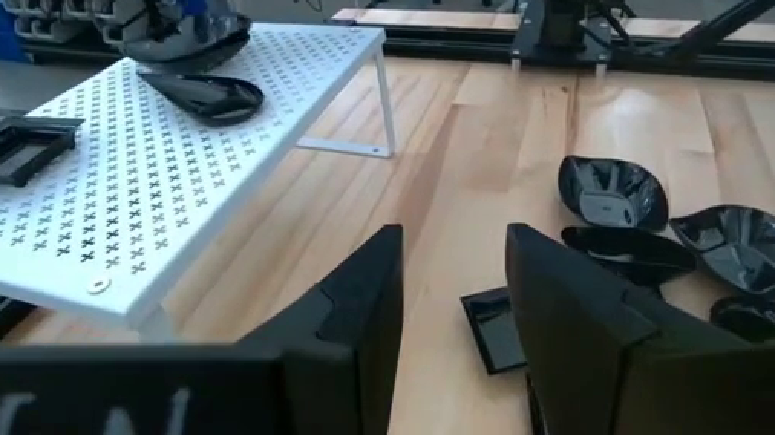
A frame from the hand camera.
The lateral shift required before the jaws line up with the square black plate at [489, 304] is 4.3 cm right.
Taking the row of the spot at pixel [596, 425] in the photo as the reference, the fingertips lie above it.
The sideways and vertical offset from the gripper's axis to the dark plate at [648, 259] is 15.6 cm right and 12.7 cm down.
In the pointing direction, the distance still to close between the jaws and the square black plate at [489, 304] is 19.9 cm.
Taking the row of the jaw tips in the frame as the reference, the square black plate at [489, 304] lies below it.
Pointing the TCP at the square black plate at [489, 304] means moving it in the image down.
